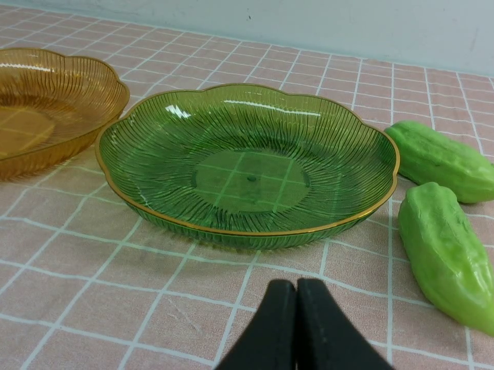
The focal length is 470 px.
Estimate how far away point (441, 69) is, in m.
0.721
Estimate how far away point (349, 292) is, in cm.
32.2
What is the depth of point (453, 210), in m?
0.329
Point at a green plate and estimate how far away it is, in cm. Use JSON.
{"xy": [271, 234], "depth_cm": 31.1}
